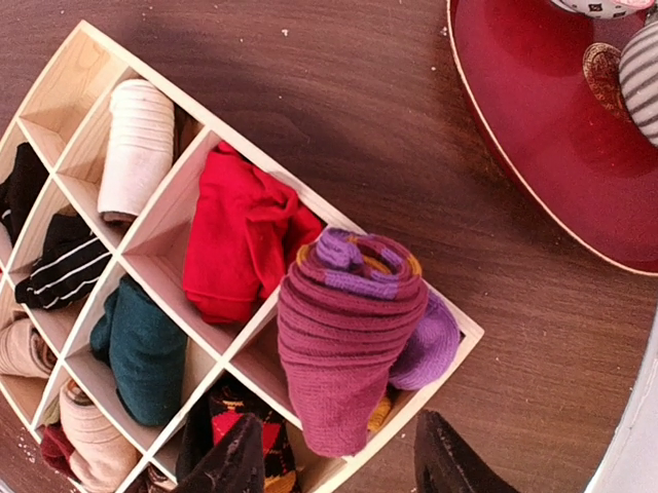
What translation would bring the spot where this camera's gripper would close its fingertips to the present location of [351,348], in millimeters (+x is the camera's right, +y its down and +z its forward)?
(5, -14, 39)

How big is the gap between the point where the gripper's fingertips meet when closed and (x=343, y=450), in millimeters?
45

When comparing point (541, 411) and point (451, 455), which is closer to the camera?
point (451, 455)

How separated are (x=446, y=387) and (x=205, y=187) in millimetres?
186

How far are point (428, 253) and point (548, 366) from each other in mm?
116

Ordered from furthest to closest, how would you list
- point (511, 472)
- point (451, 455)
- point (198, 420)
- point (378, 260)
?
point (511, 472) → point (198, 420) → point (378, 260) → point (451, 455)

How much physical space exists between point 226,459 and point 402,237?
16.3cm

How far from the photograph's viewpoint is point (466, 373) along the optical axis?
0.198 metres

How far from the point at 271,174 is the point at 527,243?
0.161 meters

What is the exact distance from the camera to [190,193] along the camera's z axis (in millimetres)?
191

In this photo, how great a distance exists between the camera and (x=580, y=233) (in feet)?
0.627

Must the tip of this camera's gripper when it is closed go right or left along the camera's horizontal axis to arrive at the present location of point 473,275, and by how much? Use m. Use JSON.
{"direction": "right", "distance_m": 0.083}

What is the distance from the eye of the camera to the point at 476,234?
0.202 metres

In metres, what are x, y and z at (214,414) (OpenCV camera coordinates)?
(-0.060, 0.085, 0.154)

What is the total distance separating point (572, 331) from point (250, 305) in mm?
209

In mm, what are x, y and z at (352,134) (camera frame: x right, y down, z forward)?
(11, -69, 211)

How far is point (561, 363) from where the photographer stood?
7.59 inches

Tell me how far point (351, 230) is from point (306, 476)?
0.151 m

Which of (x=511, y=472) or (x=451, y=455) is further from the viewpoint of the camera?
(x=511, y=472)

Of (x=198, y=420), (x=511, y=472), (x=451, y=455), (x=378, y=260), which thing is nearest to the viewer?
(x=451, y=455)

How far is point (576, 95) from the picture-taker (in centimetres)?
19.8

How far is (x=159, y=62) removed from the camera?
0.225 metres

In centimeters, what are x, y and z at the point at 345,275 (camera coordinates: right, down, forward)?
(0.4, 1.1, 12.6)

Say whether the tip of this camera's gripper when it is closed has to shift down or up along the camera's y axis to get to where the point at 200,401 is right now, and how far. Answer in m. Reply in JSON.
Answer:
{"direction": "down", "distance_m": 0.027}

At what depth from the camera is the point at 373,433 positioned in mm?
155

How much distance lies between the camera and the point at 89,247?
0.186 metres
